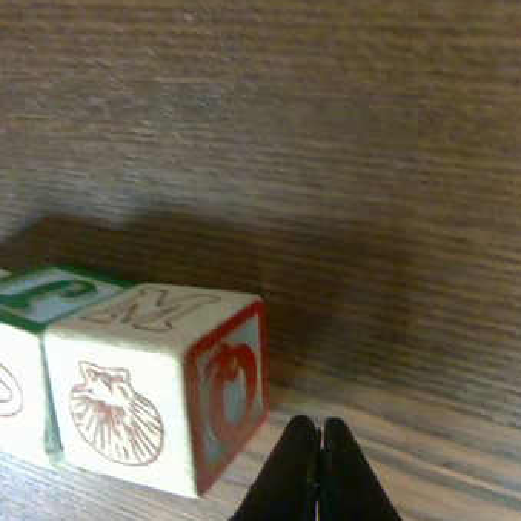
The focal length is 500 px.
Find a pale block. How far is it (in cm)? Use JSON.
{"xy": [157, 358], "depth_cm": 8.6}
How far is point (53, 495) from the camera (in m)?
0.152
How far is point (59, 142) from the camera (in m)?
0.117
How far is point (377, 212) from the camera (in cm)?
9.5
